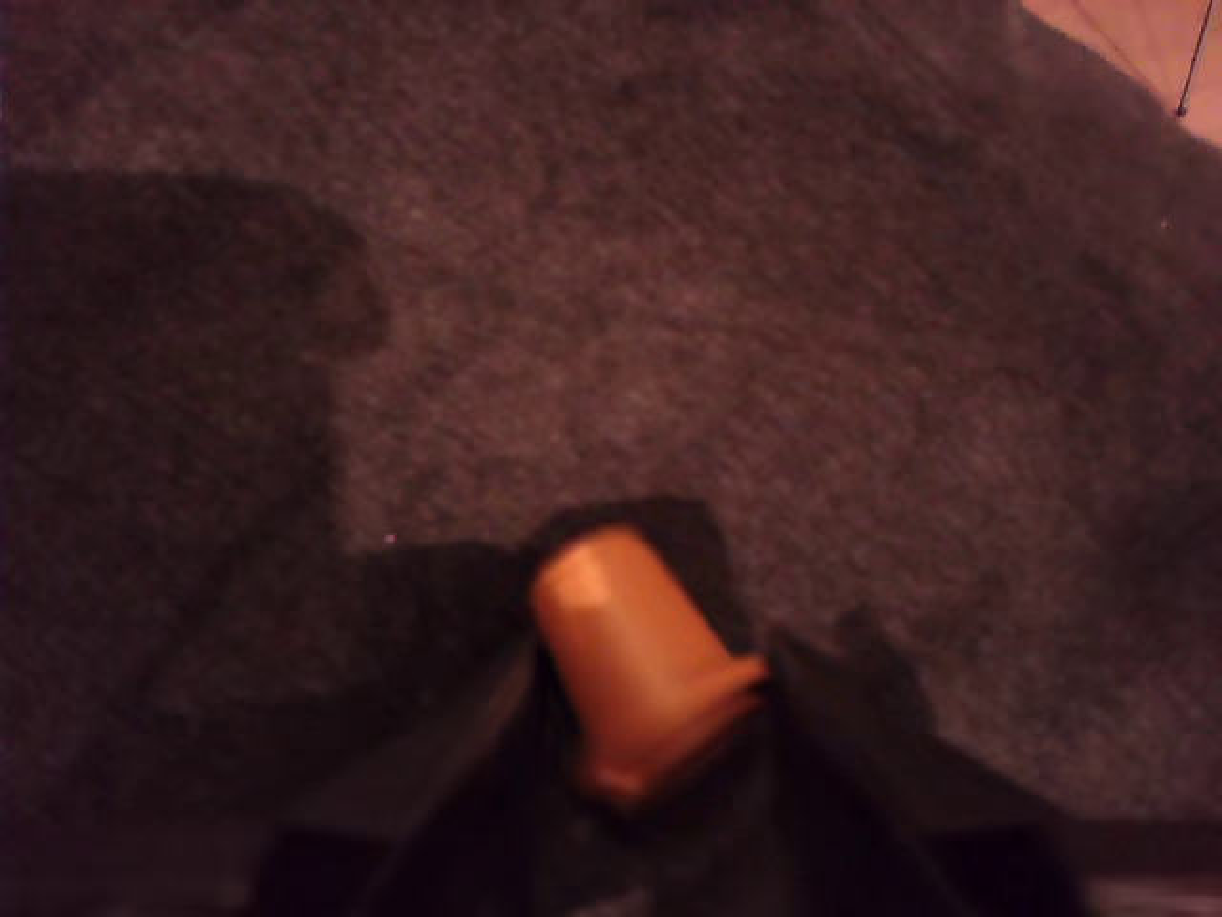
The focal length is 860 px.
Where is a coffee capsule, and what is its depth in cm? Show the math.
Location: (627, 660)
Edges: (533, 582), (709, 760)
Size in pixels = √((709 − 533)² + (760 − 582)²) = 250 px
Actual size ≈ 3.5 cm
Distance = focal length × actual size ÷ size in pixels = 860 × 3.5 ÷ 250 = 12.0 cm
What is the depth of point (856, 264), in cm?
17.1
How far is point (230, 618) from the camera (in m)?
0.121
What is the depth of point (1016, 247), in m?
0.182
